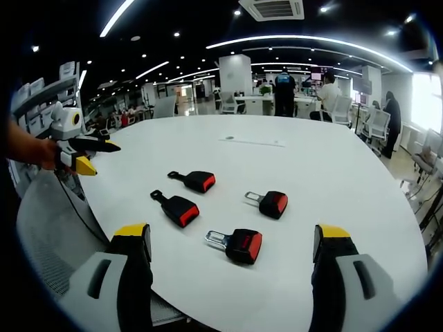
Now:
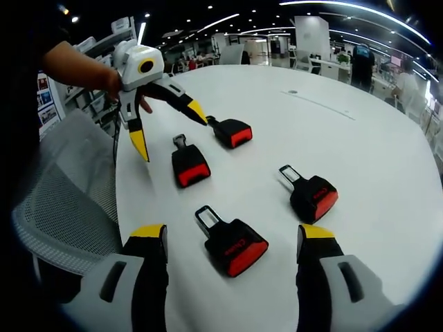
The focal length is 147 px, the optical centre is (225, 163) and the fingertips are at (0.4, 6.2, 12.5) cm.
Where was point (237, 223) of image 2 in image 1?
[237, 230]
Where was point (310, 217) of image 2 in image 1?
[277, 213]
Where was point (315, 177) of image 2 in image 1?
[269, 192]
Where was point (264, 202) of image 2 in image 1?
[244, 217]
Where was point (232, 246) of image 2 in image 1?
[244, 242]
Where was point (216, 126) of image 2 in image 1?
[184, 179]
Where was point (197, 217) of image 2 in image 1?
[209, 239]
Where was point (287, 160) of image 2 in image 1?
[246, 189]
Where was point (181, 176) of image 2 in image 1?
[181, 218]
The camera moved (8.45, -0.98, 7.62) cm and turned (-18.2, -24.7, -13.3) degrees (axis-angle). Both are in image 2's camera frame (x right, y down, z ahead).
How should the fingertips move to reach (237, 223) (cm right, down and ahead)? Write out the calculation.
In image 1: (237, 230)
Lens distortion: small
With the camera's turn undone = (237, 230) rotated by (18.2, 24.7, 13.3) degrees = (291, 192)
Disparity in x = 291 - 237 = 54 px
Pixels from centre = 291 - 225 = 66 px
Depth = (focal length × move right - pixels from centre × move ahead) / disparity = (147 × 8.45 - 66 × 7.62) / 54 = (1242.15 - 502.92) / 54 = 739.23 / 54 = 13.7 cm
Right of the camera ≈ 1.1 cm
Down from the camera ≈ 5.9 cm
Offset = (right, down, depth) - fingertips = (1.1, 5.9, 13.7) - (0.4, 6.2, 12.5) = (0.7, -0.3, 1.2) cm
If I closed now, would that point be between the fingertips? maybe
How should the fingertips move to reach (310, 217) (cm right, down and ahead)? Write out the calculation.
In image 1: (277, 213)
Lens distortion: too large to triangulate
Estimated depth ≈ 13.5 cm
Right of the camera ≈ 9.4 cm
Down from the camera ≈ 6.0 cm
Offset = (right, down, depth) - fingertips = (9.4, 6.0, 13.5) - (0.4, 6.2, 12.5) = (9.0, -0.2, 1.0) cm
If I closed now, would that point be between the fingertips? no
